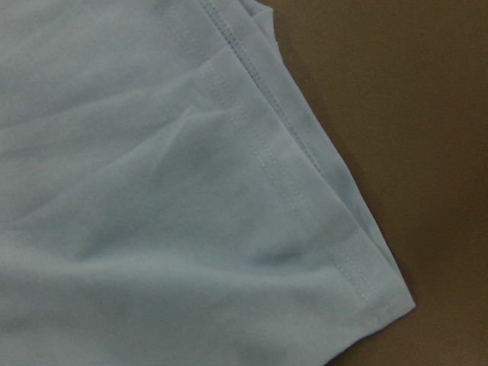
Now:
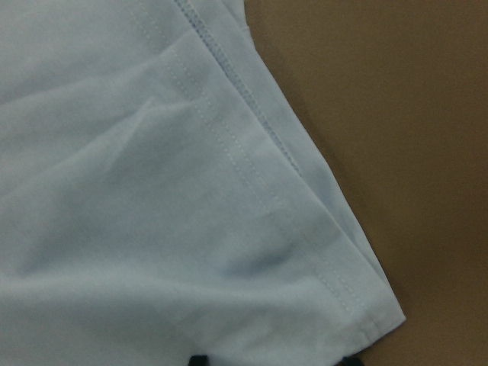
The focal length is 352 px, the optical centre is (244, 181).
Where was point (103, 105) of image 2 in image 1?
[149, 113]
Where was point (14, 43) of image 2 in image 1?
[72, 58]
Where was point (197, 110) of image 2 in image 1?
[231, 117]
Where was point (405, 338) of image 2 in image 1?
[414, 322]
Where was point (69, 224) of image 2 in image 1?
[120, 216]
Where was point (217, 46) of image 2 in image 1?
[249, 60]
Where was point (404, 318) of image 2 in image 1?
[414, 305]
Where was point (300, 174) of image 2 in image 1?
[322, 175]
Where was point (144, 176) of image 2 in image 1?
[184, 175]
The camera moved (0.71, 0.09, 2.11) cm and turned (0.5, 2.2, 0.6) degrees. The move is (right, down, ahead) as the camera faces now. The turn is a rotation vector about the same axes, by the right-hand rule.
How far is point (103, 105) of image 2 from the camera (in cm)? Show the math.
Match in image 1: (149, 113)
Lens distortion: small
Without the rotation = (149, 113) rotated by (-0.5, -2.2, -0.6) degrees = (134, 117)
Disparity in x = 134 - 103 = 31 px
Pixels from centre = 134 - 244 = -110 px
Depth = (focal length * move right - pixels from centre * move ahead) / disparity = (352 * 0.71 - (-110) * 2.11) / 31 = (249.92 - (-232.1)) / 31 = 482.02 / 31 = 15.5 cm
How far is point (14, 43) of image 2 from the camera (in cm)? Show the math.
Match in image 1: (72, 58)
Lens distortion: small
Without the rotation = (72, 58) rotated by (-0.5, -2.2, -0.6) degrees = (54, 61)
Disparity in x = 54 - 14 = 40 px
Pixels from centre = 54 - 244 = -190 px
Depth = (focal length * move right - pixels from centre * move ahead) / disparity = (352 * 0.71 - (-190) * 2.11) / 40 = (249.92 - (-400.9)) / 40 = 650.82 / 40 = 16.3 cm
